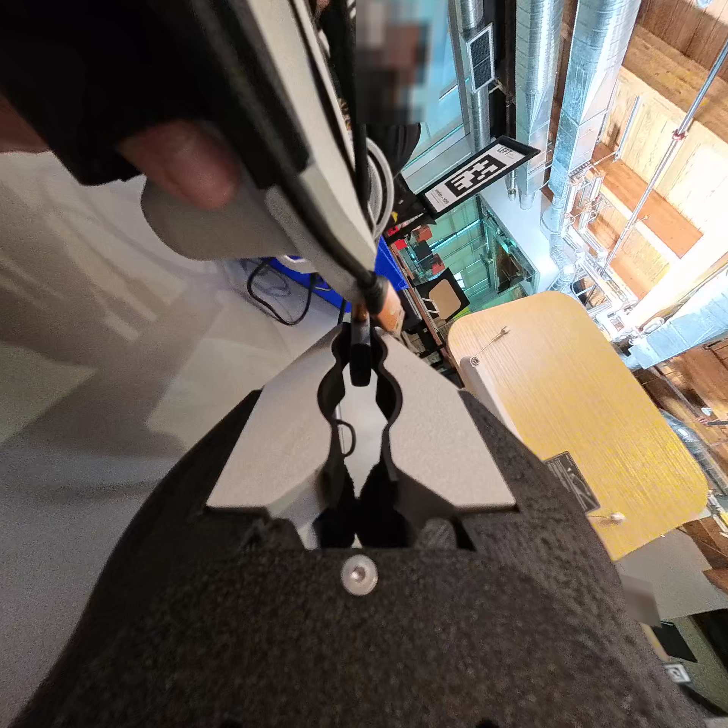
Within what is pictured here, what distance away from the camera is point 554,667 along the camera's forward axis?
0.04 meters

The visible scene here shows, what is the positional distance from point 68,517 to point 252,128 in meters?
0.12

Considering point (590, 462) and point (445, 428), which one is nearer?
point (445, 428)

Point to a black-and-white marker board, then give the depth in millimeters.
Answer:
(478, 173), 932 millimeters

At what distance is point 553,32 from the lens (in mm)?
2876

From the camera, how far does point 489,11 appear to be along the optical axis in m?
4.06

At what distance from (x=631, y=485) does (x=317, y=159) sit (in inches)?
19.80

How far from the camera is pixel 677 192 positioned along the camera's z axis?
323.7cm

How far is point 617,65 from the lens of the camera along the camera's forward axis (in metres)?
2.63

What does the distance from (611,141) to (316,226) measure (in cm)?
540.4

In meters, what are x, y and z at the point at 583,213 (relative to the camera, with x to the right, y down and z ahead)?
(2.985, -2.051, 4.157)

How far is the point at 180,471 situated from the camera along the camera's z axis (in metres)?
0.07

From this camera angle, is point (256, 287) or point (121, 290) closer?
point (121, 290)

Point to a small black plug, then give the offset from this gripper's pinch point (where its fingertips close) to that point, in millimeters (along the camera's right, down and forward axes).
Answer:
[359, 355], offset (-1, 12, -34)

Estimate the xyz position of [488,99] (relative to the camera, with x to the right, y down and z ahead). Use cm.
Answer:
(193.8, -413.4, 476.8)

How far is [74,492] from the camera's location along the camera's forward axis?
0.330 ft

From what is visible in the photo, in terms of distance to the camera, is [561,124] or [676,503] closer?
[676,503]

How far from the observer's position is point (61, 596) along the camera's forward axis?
8.7cm

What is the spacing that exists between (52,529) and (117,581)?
6.7 cm
